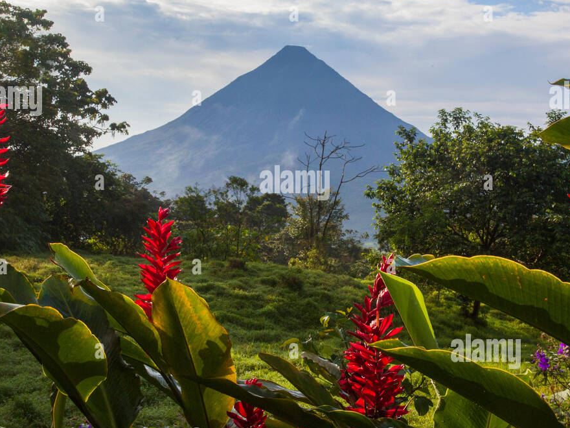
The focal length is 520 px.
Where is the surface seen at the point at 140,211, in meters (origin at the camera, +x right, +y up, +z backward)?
(-6.20, 0.13, -22.33)

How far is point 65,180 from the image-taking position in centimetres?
1779

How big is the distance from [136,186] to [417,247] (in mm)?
21034

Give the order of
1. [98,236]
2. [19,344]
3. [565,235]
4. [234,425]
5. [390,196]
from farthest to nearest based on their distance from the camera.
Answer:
[98,236], [390,196], [565,235], [19,344], [234,425]

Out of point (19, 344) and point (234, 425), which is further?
point (19, 344)

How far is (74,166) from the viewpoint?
19796 millimetres

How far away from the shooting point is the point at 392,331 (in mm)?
1062

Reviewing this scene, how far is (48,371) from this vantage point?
101 centimetres

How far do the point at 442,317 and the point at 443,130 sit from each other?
17.4ft

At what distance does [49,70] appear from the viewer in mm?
18598

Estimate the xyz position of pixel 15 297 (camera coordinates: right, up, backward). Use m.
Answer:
(-0.57, -0.18, -1.10)

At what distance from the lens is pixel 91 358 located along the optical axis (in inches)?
36.5

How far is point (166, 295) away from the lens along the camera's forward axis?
0.92 meters

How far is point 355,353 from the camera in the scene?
3.35 ft

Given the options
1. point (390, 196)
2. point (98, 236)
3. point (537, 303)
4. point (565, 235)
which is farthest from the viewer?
point (98, 236)

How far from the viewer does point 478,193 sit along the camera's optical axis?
12.9 m

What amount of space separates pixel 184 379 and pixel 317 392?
0.99ft

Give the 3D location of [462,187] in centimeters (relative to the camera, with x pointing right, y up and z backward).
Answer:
(449, 67, -1298)

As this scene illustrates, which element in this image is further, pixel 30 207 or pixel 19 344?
pixel 30 207

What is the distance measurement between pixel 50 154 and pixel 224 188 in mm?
6054

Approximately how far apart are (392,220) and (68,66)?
14.2 m

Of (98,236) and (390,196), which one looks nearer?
(390,196)

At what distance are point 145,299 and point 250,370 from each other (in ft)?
22.8
